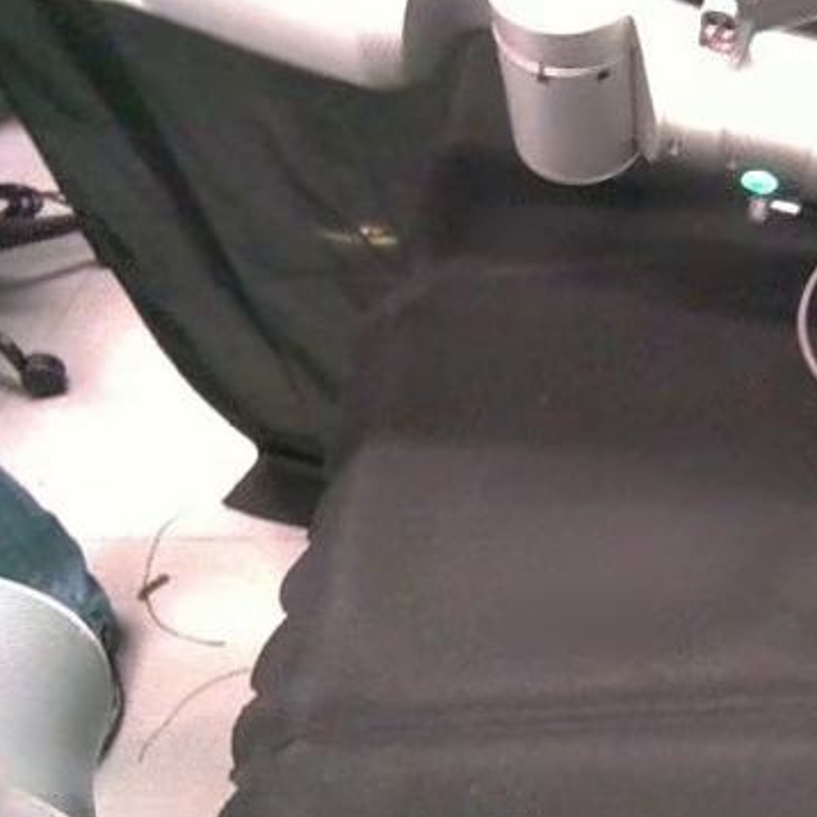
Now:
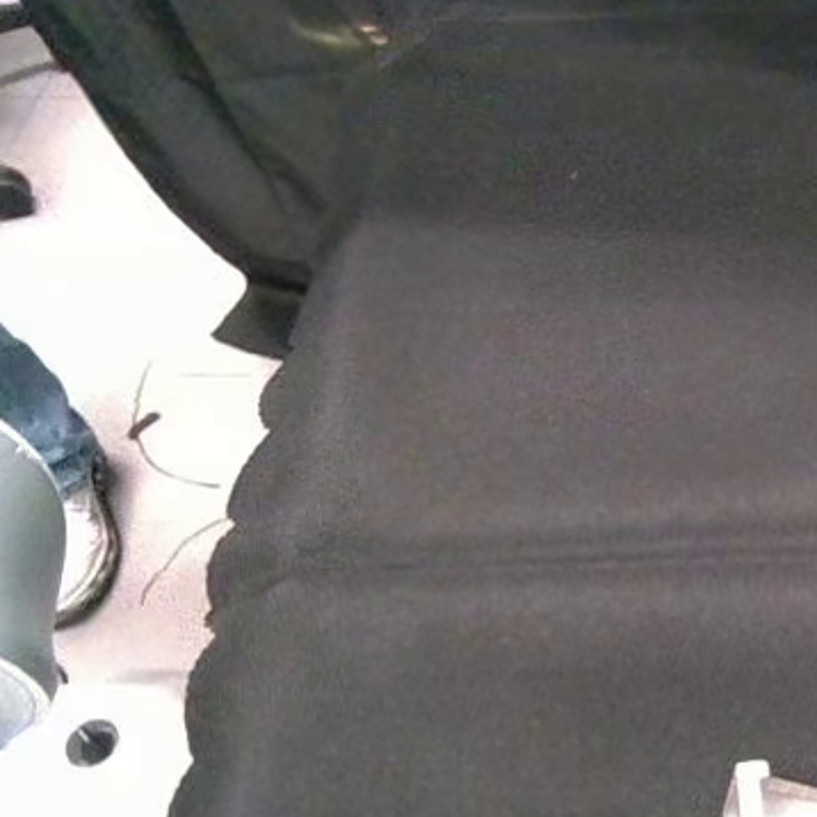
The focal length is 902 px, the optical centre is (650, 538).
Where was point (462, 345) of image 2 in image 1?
[447, 544]
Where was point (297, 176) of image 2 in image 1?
[311, 361]
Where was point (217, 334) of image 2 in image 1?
[227, 500]
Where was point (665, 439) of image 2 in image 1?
[610, 620]
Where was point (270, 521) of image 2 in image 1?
[287, 692]
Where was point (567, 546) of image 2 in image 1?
[528, 710]
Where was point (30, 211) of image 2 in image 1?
[63, 390]
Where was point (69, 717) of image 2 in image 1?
out of view
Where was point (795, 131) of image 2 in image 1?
[724, 361]
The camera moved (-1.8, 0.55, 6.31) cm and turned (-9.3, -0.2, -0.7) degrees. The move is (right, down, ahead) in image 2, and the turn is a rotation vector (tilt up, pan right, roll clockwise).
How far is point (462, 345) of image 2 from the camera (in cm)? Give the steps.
Same point in image 1: (447, 544)
Lens distortion: small
With the camera's turn undone = (447, 544) rotated by (9.3, 0.2, 0.7) degrees = (449, 394)
Parallax in y = 394 - 345 = 49 px
Pixels from centre = 394 - 538 = -144 px
Depth = (focal length * move down - pixels from centre * move ahead) / parallax = (902 * 0.55 - (-144) * 6.31) / 49 = (496.1 - (-908.64)) / 49 = 1404.74 / 49 = 28.7 cm
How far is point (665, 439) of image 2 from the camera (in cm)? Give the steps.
Same point in image 1: (610, 620)
Lens distortion: small
With the camera's turn undone = (610, 620) rotated by (9.3, 0.2, 0.7) degrees = (613, 473)
Parallax in x = 613 - 665 = -52 px
Pixels from centre = 613 - 650 = -37 px
Depth = (focal length * move right - pixels from centre * move ahead) / parallax = (902 * (-1.8) - (-37) * 6.31) / (-52) = (-1623.6 - (-233.47)) / (-52) = -1390.13 / (-52) = 26.7 cm
